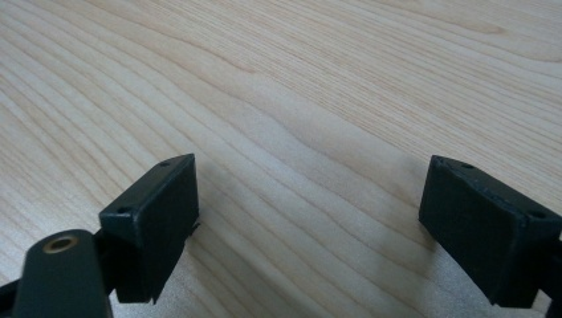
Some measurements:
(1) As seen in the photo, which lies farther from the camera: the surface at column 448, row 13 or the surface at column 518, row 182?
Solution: surface at column 448, row 13
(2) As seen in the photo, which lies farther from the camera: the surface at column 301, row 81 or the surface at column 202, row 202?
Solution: surface at column 301, row 81
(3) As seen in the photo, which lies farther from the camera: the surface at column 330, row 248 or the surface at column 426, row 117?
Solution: surface at column 426, row 117
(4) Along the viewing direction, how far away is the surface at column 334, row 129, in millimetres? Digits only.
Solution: 120
